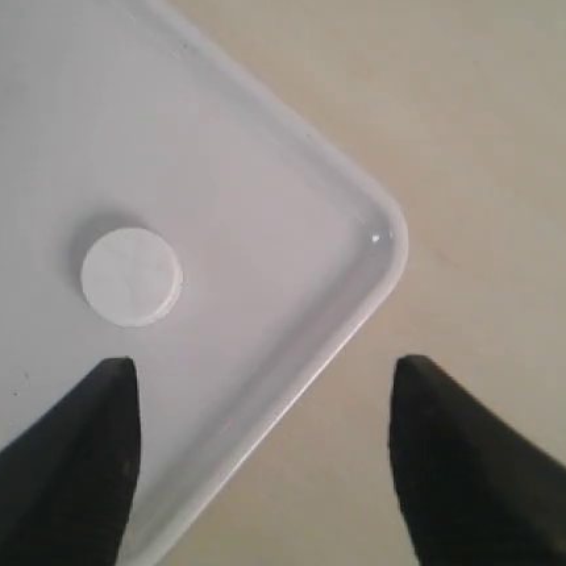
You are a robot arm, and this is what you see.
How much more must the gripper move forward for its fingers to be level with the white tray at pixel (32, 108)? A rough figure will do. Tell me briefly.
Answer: Still 19 cm.
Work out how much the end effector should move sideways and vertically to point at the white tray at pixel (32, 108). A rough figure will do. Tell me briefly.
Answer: Correction is 10 cm to the left and 2 cm up.
